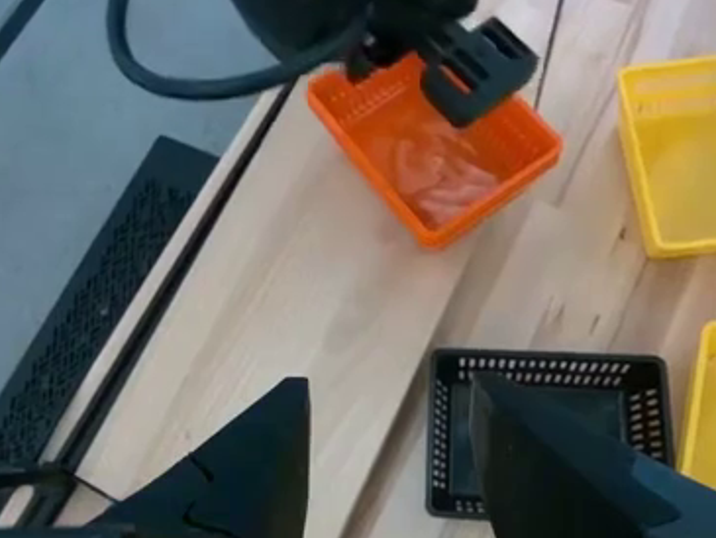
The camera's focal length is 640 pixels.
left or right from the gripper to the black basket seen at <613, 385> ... right
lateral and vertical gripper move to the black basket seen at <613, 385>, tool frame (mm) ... right: 195, down: 166
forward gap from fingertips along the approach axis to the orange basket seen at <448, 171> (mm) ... 400
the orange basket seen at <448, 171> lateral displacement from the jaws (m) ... right: 0.08
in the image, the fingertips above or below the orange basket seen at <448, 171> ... below
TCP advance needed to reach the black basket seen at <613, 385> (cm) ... 31
